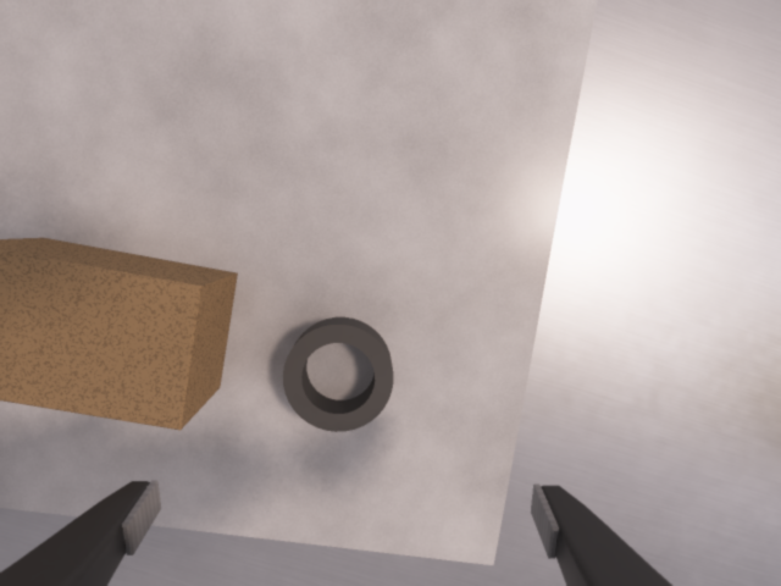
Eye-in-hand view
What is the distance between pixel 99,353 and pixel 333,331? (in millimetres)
89
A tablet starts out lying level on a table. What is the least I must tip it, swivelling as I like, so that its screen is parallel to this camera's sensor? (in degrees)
8
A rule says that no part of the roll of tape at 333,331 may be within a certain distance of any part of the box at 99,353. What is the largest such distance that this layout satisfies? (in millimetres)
30
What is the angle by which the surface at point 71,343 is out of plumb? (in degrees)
90
